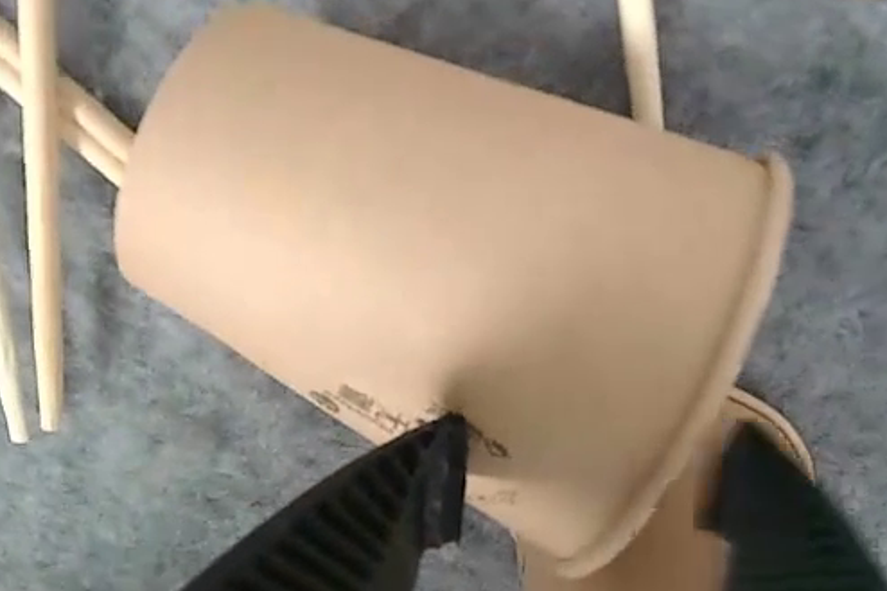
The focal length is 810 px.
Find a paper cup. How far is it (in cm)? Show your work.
Pixel: (439, 254)
Endpoints: (117, 203), (733, 383)
Apparent size = √((733 − 117)² + (383 − 203)²) = 642 px
True size ≈ 9.7 cm
Distance = focal length × true size ÷ apparent size = 810 × 9.7 ÷ 642 = 12.2 cm
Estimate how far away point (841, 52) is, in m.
0.14
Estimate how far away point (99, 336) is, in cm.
18.5
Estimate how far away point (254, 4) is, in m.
0.15
